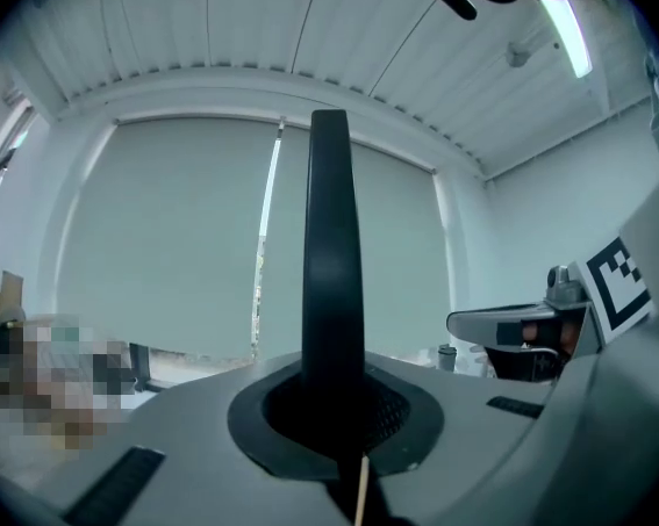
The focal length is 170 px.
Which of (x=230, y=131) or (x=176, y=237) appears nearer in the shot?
(x=176, y=237)

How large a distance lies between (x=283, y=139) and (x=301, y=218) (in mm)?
772

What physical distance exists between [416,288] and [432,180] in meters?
1.42

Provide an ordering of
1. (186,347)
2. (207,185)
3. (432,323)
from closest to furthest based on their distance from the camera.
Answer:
(186,347) → (207,185) → (432,323)

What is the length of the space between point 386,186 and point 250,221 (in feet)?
4.22

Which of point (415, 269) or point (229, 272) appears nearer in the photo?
point (229, 272)

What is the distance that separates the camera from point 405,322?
4.707ft

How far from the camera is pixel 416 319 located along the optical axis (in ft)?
4.88

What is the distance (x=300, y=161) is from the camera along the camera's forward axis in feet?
4.38

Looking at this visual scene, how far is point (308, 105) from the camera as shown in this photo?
127.1 centimetres

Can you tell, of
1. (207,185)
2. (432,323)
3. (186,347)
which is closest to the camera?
(186,347)

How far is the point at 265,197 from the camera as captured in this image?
1199 mm

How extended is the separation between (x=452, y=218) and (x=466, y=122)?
124.1 centimetres

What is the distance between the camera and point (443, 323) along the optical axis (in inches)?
63.33

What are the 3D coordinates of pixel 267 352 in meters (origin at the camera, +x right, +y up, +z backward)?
(-0.403, -0.589, -1.045)

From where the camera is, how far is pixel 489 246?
186.9 centimetres

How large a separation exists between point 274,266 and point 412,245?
125.4cm

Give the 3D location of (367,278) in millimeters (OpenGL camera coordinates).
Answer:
(304, -120, -1373)

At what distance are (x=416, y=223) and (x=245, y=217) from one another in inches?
61.59

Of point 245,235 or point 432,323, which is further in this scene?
point 432,323

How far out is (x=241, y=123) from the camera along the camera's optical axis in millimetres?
1211

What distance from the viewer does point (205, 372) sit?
1.01 metres

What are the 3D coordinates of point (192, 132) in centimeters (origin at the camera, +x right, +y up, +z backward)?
(-116.0, 111.2, -105.4)
